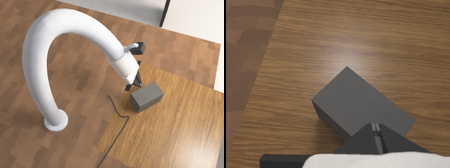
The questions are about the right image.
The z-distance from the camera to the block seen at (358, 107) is 0.22 meters.
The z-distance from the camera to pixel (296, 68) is 0.33 meters.
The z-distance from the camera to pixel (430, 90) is 0.31 meters.
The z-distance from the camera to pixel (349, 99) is 0.22 meters.
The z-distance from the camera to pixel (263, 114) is 0.30 meters.
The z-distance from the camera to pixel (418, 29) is 0.37 meters.
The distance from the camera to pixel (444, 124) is 0.28 meters.
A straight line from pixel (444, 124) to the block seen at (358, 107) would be 0.17 meters long.
